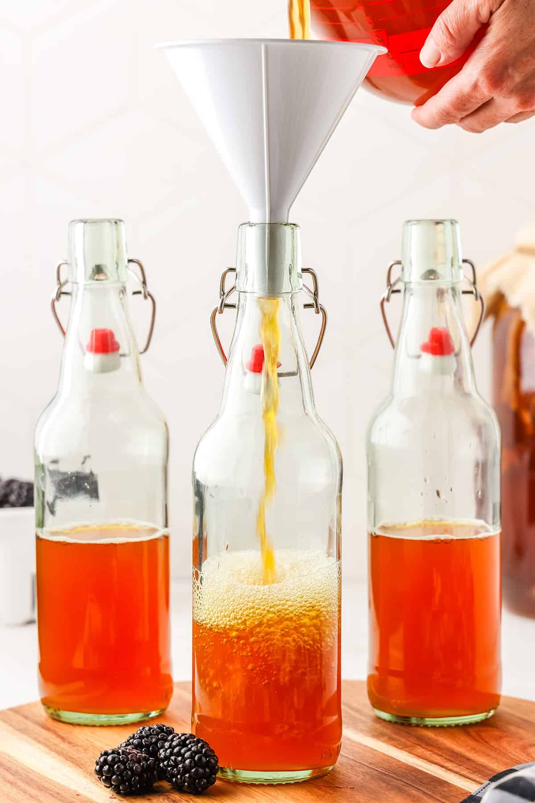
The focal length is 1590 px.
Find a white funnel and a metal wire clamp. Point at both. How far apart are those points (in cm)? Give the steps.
White funnel: pixel (270, 108), depth ~ 72.1 cm
Metal wire clamp: pixel (232, 306), depth ~ 78.1 cm
Difference in the image plane ~ 8.8 cm
Depth difference = 78.1 - 72.1 = 6.0 cm
Straight-line distance = sqrt(difference in the image plane**2 + depth difference**2) = sqrt(8.8**2 + 6.0**2) = 10.7 cm
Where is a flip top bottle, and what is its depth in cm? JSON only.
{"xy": [269, 536], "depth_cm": 75.1}
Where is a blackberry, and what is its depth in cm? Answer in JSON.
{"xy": [126, 771], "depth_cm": 72.6}
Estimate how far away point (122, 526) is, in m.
0.837
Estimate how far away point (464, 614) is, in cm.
82.0
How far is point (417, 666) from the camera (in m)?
0.819
